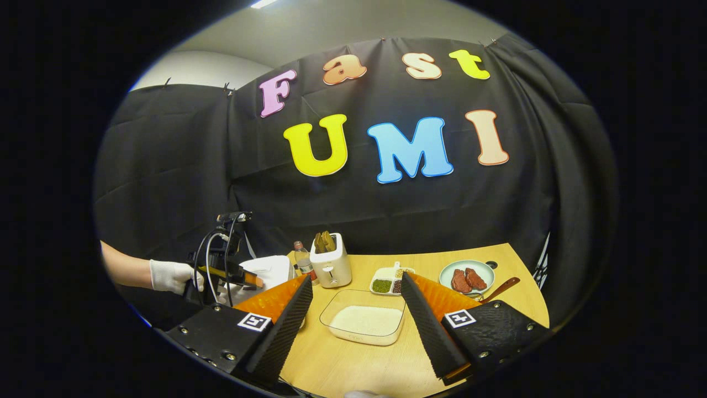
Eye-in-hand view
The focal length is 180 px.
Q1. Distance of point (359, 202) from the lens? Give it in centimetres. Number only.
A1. 81.6

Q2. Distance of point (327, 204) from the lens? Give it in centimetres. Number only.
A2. 85.0

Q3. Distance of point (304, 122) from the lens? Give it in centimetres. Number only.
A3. 77.8

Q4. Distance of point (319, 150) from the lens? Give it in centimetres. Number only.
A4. 79.6

